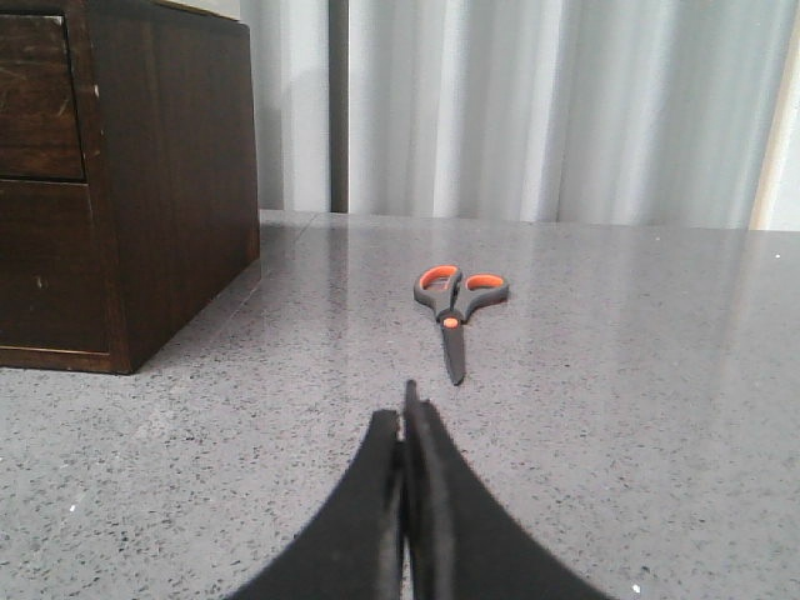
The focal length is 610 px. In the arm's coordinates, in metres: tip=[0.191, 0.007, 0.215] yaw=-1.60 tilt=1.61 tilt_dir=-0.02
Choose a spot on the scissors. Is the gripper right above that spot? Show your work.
Scissors: at (454, 309)
Spot straight below the gripper: below the picture
Offset right in the picture ≈ 0.035 m
Offset up in the picture ≈ 0.338 m
Picture right, in the arm's axes = (cos(yaw), sin(yaw)) = (cos(-1.60), sin(-1.60)) = (-0.029, -1.000)
Picture up, in the arm's axes = (-sin(yaw), cos(yaw)) = (1.000, -0.029)
Move = offset right · picture right + offset up · picture up = 0.035 · (-0.029, -1.000) + 0.338 · (1.000, -0.029) = (0.337, -0.045) m
Target = tip + move = (0.191, 0.007) + (0.337, -0.045) = (0.528, -0.038) m
Distance to move = √(0.337² + (-0.045)²) = 0.340 m
Lined up (within 0.02 m)? 0.340 ≥ 0.02, so no
